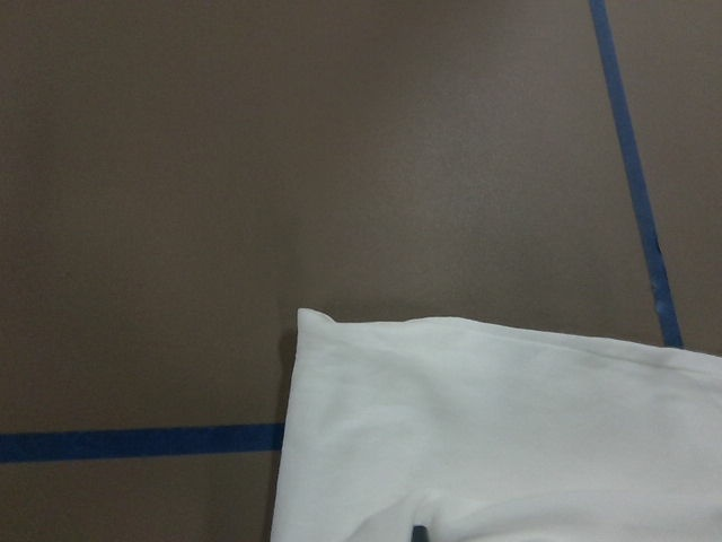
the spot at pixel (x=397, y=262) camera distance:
23.1 centimetres
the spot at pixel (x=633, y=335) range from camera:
24.2 centimetres
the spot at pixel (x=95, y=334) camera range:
20.2 centimetres
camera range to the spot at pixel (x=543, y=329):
23.4 centimetres
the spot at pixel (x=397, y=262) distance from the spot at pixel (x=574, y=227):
9.2 centimetres
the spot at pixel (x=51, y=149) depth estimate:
22.1 centimetres
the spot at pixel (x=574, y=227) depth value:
25.4 centimetres
